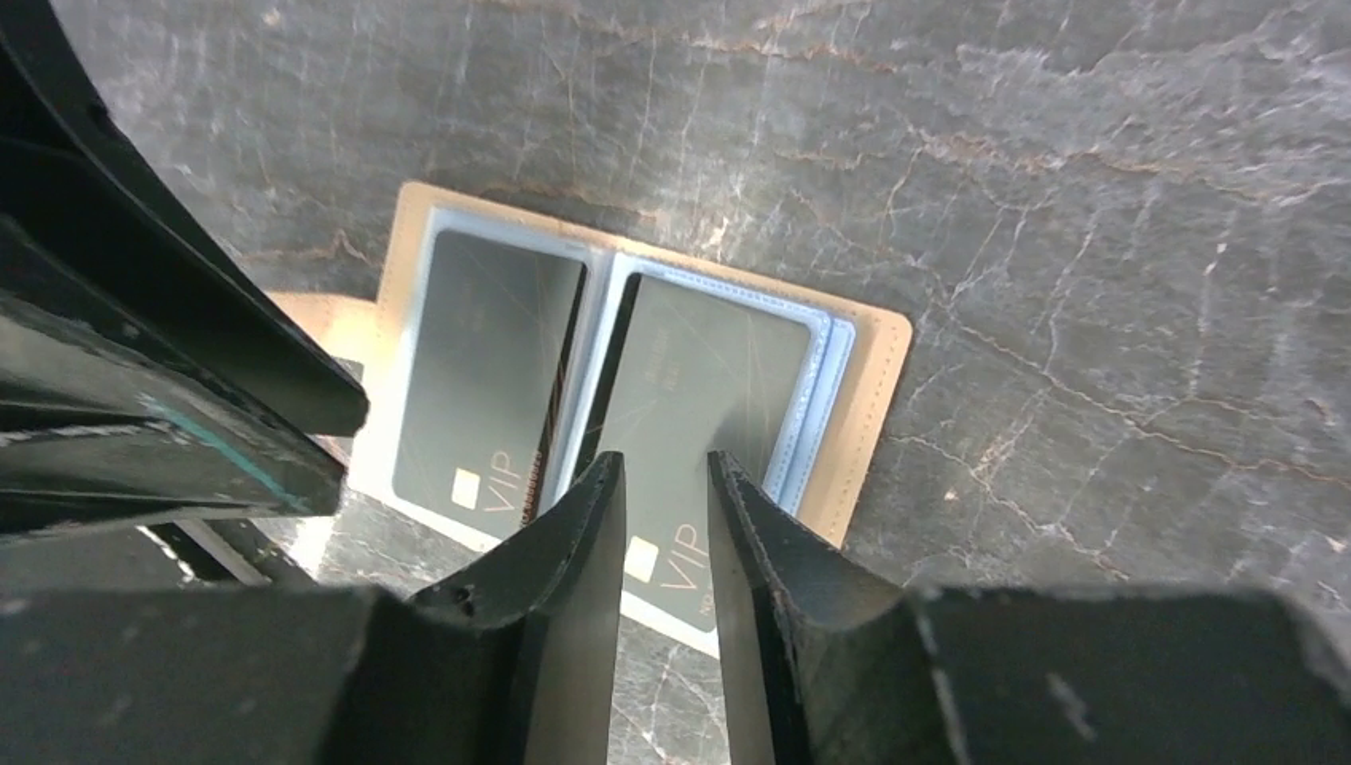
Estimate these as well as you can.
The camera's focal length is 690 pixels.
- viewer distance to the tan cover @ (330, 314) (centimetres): 23.1
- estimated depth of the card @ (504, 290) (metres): 0.207
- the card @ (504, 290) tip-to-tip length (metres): 0.088
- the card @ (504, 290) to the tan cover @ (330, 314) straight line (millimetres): 69
